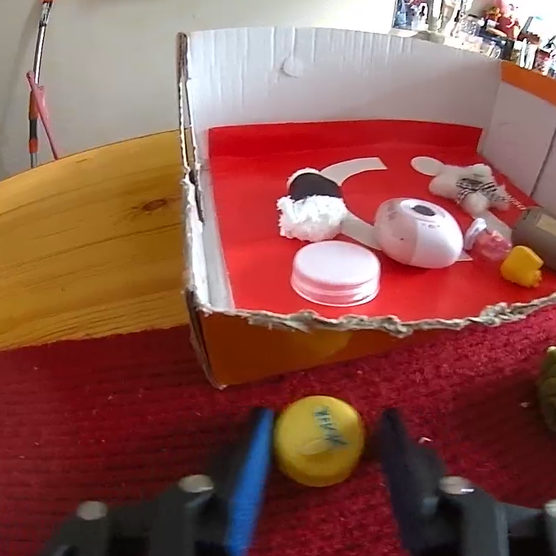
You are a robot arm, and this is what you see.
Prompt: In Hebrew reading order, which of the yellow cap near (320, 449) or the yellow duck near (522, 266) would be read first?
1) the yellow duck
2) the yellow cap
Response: 1) the yellow duck

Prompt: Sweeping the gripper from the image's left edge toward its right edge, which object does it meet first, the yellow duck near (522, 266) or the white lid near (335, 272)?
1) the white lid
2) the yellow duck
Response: 1) the white lid

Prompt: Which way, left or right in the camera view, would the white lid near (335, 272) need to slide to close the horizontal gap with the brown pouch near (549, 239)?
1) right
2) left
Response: 1) right

